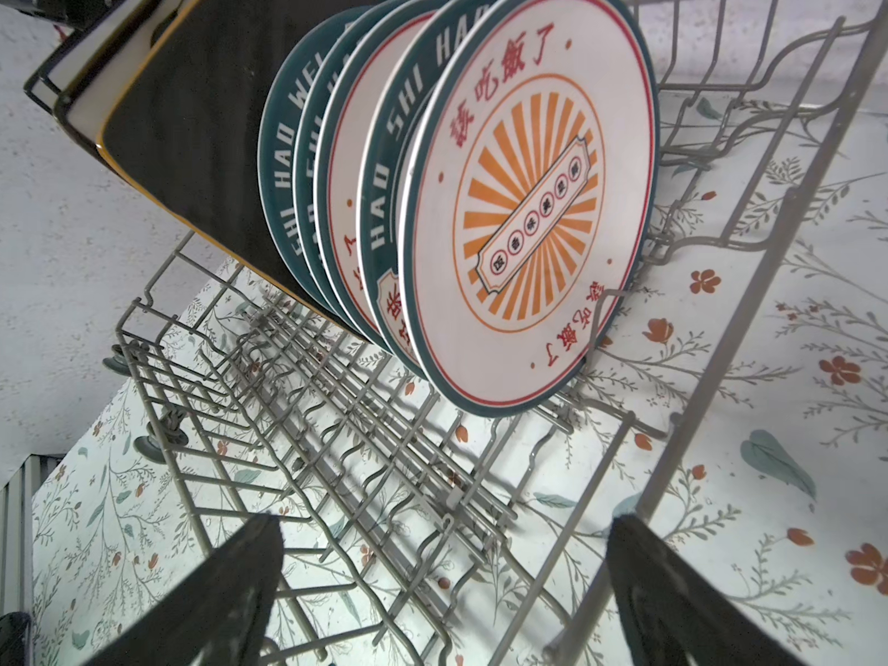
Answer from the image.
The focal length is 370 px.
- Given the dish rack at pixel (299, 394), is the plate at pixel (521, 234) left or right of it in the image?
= right
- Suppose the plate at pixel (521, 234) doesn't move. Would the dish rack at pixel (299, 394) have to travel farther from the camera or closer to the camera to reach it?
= closer
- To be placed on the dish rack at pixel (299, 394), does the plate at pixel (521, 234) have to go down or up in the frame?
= down
